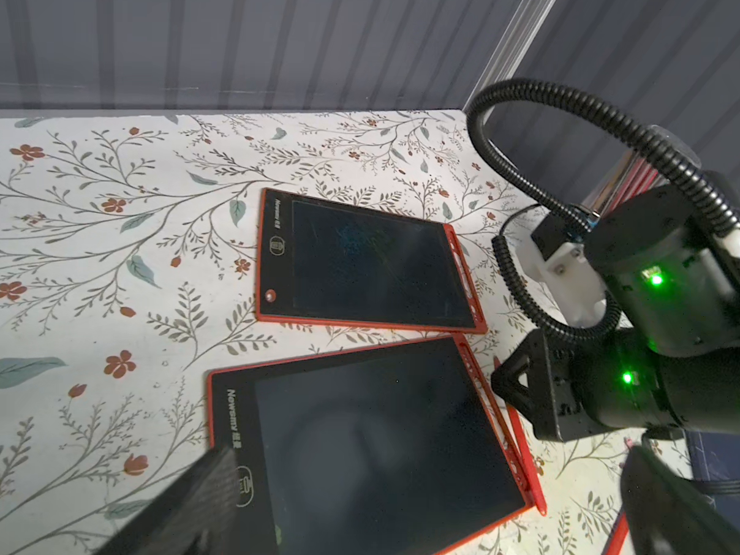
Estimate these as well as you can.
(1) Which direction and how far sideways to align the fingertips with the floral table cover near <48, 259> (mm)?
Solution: Left: 256 mm
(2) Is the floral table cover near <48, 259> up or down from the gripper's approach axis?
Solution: Down
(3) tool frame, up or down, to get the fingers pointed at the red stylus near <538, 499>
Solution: Down
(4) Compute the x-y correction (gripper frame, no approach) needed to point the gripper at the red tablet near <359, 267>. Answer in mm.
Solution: Left: 63 mm, down: 119 mm
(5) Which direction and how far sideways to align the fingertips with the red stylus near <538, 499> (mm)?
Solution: Right: 89 mm
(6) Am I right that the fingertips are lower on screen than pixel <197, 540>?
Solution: No
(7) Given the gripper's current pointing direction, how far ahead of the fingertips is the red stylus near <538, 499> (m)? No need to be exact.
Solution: About 0.14 m
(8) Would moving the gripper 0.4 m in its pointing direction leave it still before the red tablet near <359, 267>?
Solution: No
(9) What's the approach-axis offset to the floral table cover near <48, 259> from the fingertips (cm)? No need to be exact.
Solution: About 18 cm
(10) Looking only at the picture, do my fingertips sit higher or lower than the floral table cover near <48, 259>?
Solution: Lower
